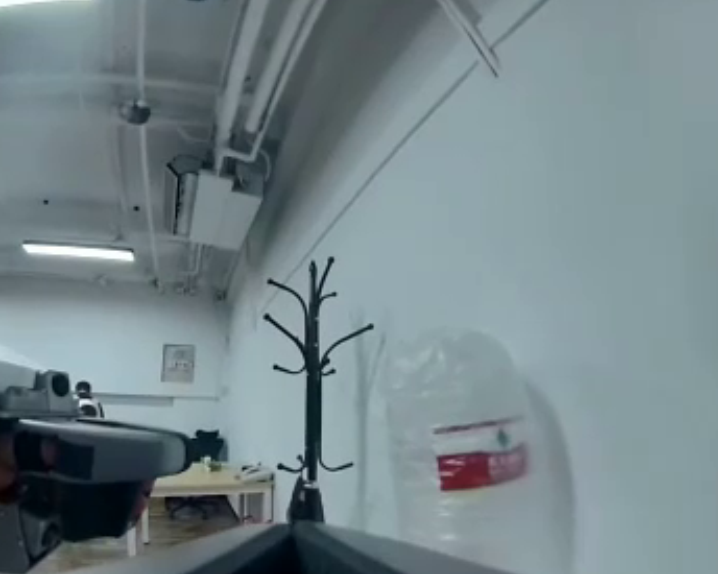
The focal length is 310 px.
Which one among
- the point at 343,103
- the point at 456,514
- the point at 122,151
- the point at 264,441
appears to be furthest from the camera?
the point at 122,151

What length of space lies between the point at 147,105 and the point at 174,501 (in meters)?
3.88

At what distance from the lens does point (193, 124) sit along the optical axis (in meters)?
2.14

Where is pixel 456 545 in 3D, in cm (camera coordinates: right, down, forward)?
(17.8, 39.5, 39.9)

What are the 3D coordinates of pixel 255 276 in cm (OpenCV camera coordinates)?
(-100.9, -12.9, 305.2)

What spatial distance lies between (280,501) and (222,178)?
2329mm

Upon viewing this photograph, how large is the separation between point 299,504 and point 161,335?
389.3 cm

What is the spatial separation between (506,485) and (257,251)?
9.985 feet

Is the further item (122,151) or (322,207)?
(122,151)

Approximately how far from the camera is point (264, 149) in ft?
8.29

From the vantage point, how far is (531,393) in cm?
61.8

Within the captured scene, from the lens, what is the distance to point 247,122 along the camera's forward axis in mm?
1718

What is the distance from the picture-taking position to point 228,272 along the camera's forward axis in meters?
4.04

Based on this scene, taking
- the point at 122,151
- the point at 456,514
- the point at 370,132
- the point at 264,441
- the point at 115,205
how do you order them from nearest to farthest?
the point at 456,514 → the point at 370,132 → the point at 264,441 → the point at 122,151 → the point at 115,205

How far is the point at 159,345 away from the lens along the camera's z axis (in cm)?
373.3

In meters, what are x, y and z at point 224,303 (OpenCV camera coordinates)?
(-1.988, 0.193, 4.442)

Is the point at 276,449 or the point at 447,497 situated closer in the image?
the point at 447,497

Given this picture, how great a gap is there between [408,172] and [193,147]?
2.07 metres

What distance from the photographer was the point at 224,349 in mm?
4187

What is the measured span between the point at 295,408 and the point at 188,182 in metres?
1.89

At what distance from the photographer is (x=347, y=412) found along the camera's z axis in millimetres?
1199

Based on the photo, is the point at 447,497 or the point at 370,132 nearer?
the point at 447,497

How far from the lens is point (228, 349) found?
154.64 inches
